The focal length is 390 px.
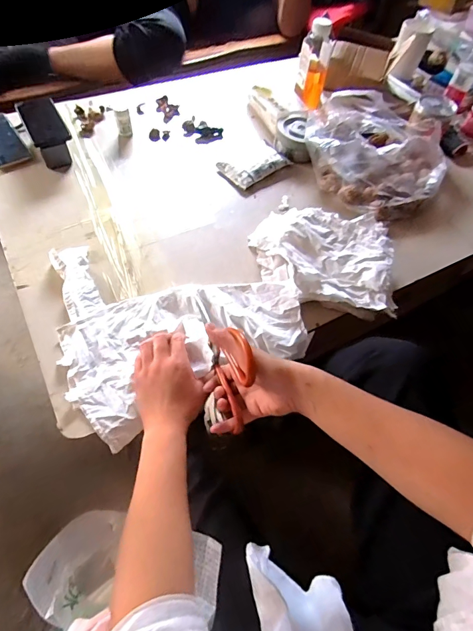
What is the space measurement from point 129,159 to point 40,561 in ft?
2.307

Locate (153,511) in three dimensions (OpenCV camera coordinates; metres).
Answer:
(-0.084, 0.196, 0.390)

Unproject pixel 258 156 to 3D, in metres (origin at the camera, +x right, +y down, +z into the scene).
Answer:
(0.046, -0.331, 0.807)

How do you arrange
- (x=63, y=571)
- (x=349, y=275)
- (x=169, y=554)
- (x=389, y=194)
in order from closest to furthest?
(x=169, y=554) → (x=63, y=571) → (x=349, y=275) → (x=389, y=194)

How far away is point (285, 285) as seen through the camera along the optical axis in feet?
2.051

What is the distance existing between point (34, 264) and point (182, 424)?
1.271 feet

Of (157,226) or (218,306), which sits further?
(157,226)

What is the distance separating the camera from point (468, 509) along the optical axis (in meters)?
0.344

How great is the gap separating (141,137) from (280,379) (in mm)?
661

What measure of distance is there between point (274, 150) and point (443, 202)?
0.363 metres

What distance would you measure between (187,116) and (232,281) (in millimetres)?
471

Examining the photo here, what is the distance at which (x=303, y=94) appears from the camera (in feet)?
2.868

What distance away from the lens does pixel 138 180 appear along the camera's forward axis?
770 millimetres

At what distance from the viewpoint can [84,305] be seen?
0.602m

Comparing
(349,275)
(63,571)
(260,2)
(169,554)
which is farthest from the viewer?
(260,2)

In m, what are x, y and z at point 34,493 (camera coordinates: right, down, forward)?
(-0.443, 0.390, 0.853)

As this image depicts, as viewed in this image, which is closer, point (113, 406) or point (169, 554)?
point (169, 554)

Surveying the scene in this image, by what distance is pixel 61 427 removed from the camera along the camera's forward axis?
516 millimetres

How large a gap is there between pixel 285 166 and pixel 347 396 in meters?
0.578

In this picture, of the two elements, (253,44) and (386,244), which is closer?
(386,244)

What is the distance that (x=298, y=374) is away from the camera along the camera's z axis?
0.417m

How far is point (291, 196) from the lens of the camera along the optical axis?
779mm

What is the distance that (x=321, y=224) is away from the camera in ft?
2.250
